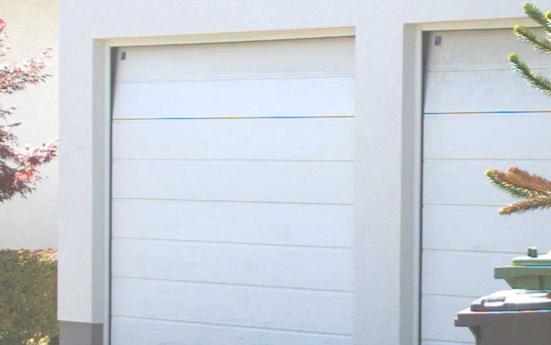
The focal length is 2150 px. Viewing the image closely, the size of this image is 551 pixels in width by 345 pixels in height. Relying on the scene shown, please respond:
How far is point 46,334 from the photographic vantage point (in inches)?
683

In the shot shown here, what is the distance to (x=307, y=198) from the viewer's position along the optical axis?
13.3 meters

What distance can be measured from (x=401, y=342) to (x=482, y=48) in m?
1.76

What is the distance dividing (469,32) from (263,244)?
209 centimetres

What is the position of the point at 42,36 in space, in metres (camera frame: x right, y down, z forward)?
(-2.38, -1.38, 22.02)

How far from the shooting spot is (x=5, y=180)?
1756 cm

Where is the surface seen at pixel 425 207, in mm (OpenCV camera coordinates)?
(876, 201, 12541)

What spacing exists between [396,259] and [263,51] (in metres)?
1.80

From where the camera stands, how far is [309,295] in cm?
1327

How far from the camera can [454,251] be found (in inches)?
491

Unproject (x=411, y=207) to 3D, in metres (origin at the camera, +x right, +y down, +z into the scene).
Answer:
(0.79, 0.20, 12.56)

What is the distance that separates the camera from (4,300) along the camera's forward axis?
665 inches

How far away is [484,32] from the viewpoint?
40.4ft

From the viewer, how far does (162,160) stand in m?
14.2

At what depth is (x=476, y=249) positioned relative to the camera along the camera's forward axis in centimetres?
1234

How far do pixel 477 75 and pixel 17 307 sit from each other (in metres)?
5.86
